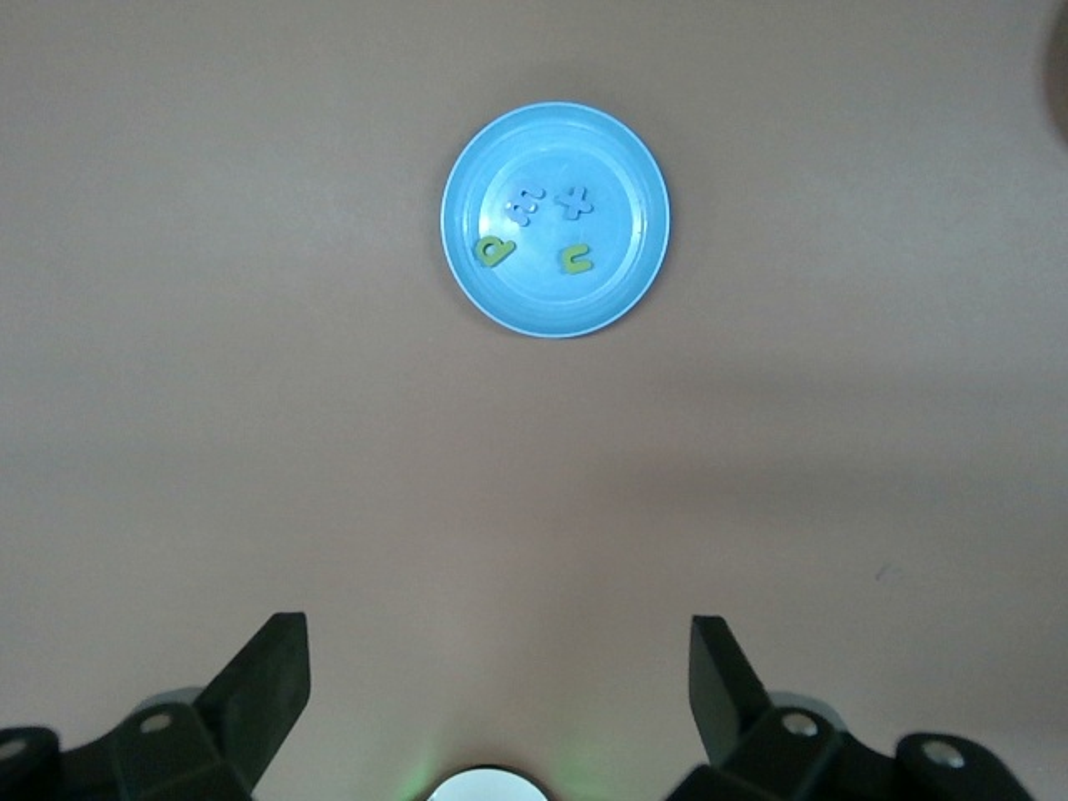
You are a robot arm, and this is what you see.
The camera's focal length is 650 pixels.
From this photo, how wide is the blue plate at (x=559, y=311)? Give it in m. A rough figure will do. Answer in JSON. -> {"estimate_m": 0.20}
